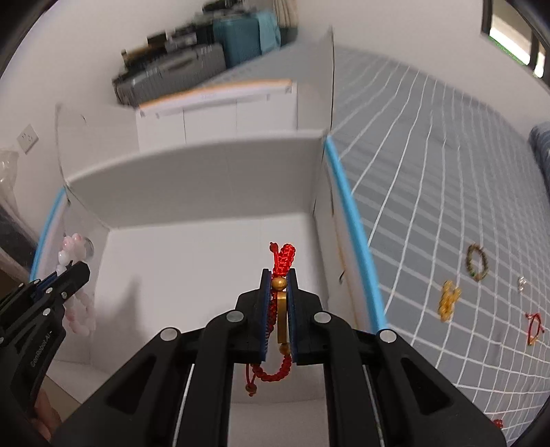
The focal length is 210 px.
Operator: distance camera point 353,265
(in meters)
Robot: 0.126 meters
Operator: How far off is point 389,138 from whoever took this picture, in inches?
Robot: 15.8 inches
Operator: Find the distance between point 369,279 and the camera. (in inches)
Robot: 4.3 inches
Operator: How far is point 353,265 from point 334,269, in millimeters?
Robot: 52 millimeters
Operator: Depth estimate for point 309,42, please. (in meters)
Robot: 0.836 meters
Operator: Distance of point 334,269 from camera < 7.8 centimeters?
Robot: no
